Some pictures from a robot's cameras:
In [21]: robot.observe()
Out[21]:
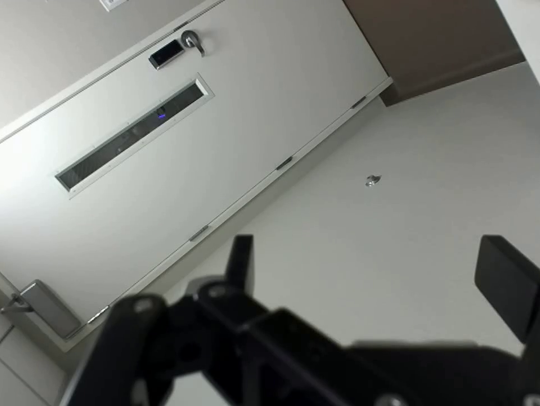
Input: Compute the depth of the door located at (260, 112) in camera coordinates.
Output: 8.1 feet
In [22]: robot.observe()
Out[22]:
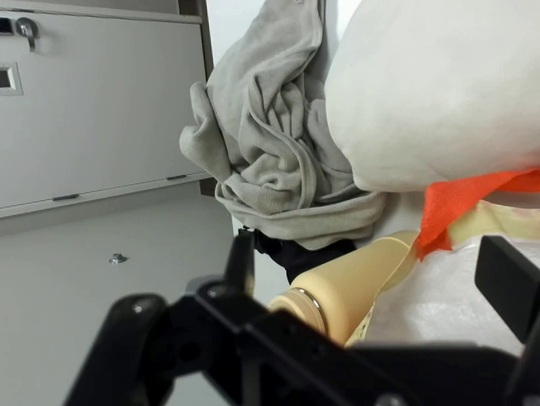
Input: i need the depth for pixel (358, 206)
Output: 1.8 feet
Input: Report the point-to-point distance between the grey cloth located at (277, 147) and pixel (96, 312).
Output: 3.1 feet
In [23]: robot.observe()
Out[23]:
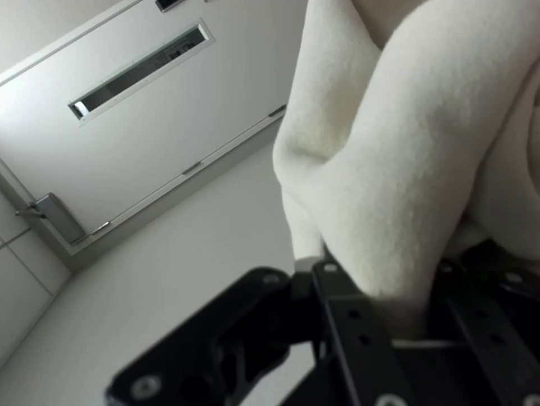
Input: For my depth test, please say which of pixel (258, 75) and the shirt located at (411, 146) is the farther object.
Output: pixel (258, 75)
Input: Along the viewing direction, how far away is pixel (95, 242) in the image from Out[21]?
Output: 7.4 feet
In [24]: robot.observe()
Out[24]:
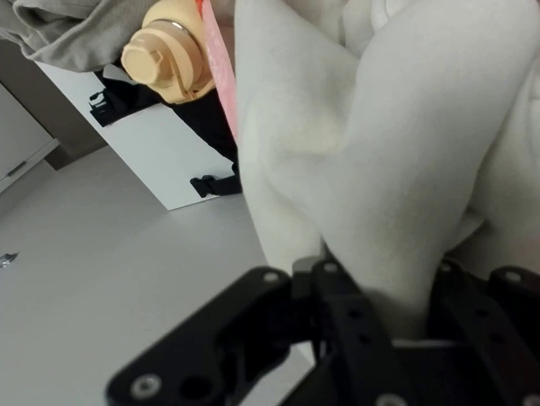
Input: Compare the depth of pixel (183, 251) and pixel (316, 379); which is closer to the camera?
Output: pixel (316, 379)
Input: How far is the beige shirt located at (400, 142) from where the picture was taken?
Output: 0.4 feet
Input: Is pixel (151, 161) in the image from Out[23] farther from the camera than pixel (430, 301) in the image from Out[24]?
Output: yes
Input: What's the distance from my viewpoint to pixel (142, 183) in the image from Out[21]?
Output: 7.6 feet
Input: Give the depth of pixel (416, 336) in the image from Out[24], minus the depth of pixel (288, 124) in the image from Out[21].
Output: -7.9 feet
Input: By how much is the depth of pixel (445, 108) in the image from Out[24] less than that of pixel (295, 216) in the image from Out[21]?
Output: 6.1 feet
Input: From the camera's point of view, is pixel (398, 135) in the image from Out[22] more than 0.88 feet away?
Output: yes
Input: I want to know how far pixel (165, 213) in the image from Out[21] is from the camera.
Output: 7.7 feet
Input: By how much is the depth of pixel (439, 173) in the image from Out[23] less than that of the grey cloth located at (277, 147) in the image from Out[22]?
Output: 1.4 feet
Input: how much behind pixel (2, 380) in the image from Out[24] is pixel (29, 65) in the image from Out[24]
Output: 4.6 feet
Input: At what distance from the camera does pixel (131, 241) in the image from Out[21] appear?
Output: 7.5 feet
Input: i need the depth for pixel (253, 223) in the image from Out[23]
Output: 4.4 feet
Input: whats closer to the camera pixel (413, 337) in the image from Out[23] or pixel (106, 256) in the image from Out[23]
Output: pixel (413, 337) in the image from Out[23]
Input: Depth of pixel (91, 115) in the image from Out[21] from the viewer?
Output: 7.3 feet
